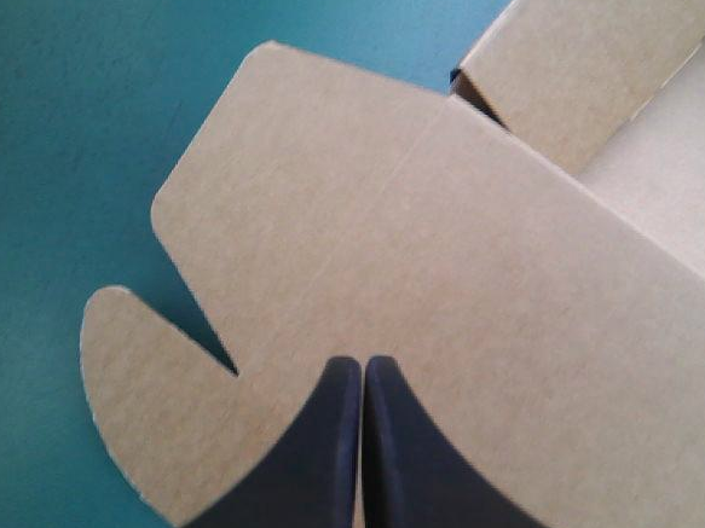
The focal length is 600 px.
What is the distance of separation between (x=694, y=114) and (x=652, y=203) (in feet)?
0.200

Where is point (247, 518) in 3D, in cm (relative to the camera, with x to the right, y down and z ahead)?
(-1.2, 2.8, 6.7)

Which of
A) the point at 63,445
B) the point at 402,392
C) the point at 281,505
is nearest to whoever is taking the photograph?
the point at 281,505

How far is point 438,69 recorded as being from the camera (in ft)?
1.233

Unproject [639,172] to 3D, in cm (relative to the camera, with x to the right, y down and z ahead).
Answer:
(16.8, -5.4, 35.0)

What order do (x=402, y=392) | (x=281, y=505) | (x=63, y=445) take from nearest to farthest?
(x=281, y=505)
(x=402, y=392)
(x=63, y=445)

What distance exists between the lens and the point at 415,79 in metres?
0.377

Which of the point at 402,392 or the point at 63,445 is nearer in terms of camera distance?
the point at 402,392

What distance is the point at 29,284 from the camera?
0.381 metres

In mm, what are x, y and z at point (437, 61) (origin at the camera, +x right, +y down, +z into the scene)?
(54, -129, 377)

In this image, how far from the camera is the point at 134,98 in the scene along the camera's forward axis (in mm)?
396

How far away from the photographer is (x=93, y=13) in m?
0.409

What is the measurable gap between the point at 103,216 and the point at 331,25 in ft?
0.633

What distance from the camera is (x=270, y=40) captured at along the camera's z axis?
0.391 m

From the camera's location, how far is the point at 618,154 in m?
0.354

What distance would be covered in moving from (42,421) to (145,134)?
187 millimetres

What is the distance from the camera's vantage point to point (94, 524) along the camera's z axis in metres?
0.351

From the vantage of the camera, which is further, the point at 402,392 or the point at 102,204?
the point at 102,204

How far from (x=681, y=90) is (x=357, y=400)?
346 millimetres

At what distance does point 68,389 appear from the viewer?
1.204 feet

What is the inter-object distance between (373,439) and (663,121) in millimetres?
335

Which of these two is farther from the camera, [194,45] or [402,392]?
[194,45]

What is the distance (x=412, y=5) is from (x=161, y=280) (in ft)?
0.783
